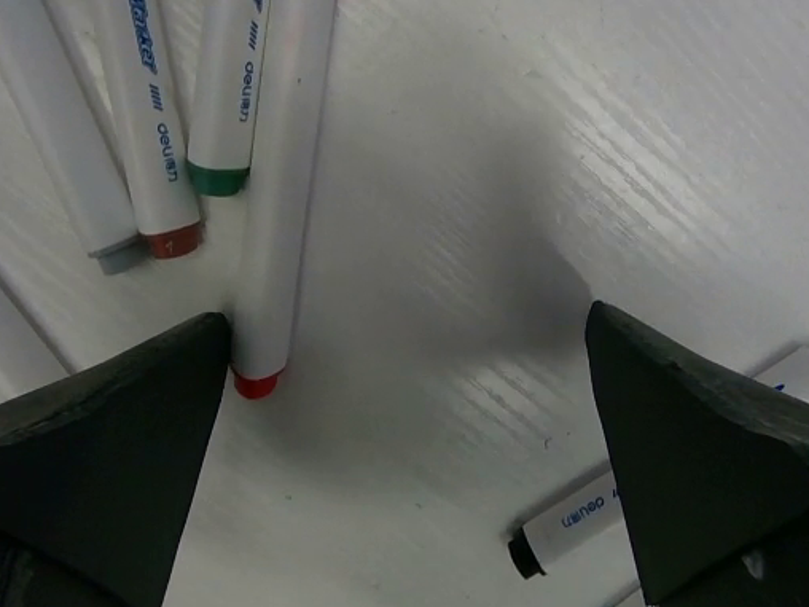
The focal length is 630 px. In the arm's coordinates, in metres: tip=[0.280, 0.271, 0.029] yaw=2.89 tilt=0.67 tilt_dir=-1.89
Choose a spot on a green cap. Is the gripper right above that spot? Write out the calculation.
Green cap: at (211, 180)
Where the gripper would land: (406, 319)
Error right in the image ≈ -0.041 m
Error up in the image ≈ 0.035 m
Image right, in the arm's axes = (cos(yaw), sin(yaw)) = (cos(2.89), sin(2.89)) = (-0.969, 0.249)
Image up, in the arm's axes = (-sin(yaw), cos(yaw)) = (-0.249, -0.969)
Move = error right × image right + error up × image up = -0.041 × (-0.969, 0.249) + 0.035 × (-0.249, -0.969) = (0.031, -0.044) m
New position = tip + move = (0.280, 0.271) + (0.031, -0.044) = (0.311, 0.227) m
Distance to move = √(0.031² + (-0.044)²) = 0.054 m
Lined up (within 0.02 m)? 0.054 ≥ 0.02, so no
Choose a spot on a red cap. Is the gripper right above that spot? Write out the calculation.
Red cap: at (179, 242)
Where the gripper would land: (406, 319)
Error right in the image ≈ -0.049 m
Error up in the image ≈ 0.022 m
Image right, in the arm's axes = (cos(yaw), sin(yaw)) = (cos(2.89), sin(2.89)) = (-0.969, 0.249)
Image up, in the arm's axes = (-sin(yaw), cos(yaw)) = (-0.249, -0.969)
Move = error right × image right + error up × image up = -0.049 × (-0.969, 0.249) + 0.022 × (-0.249, -0.969) = (0.042, -0.034) m
New position = tip + move = (0.280, 0.271) + (0.042, -0.034) = (0.322, 0.237) m
Distance to move = √(0.042² + (-0.034)²) = 0.054 m
Lined up (within 0.02 m)? 0.054 ≥ 0.02, so no
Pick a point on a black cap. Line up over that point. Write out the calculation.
Black cap: at (526, 563)
Where the gripper would land: (406, 319)
Error right in the image ≈ 0.031 m
Error up in the image ≈ -0.067 m
Image right, in the arm's axes = (cos(yaw), sin(yaw)) = (cos(2.89), sin(2.89)) = (-0.969, 0.249)
Image up, in the arm's axes = (-sin(yaw), cos(yaw)) = (-0.249, -0.969)
Move = error right × image right + error up × image up = 0.031 × (-0.969, 0.249) + (-0.067) × (-0.249, -0.969) = (-0.013, 0.073) m
New position = tip + move = (0.280, 0.271) + (-0.013, 0.073) = (0.267, 0.344) m
Distance to move = √((-0.013)² + 0.073²) = 0.074 m
Lined up before the move (within 0.02 m)? 0.074 ≥ 0.02, so no
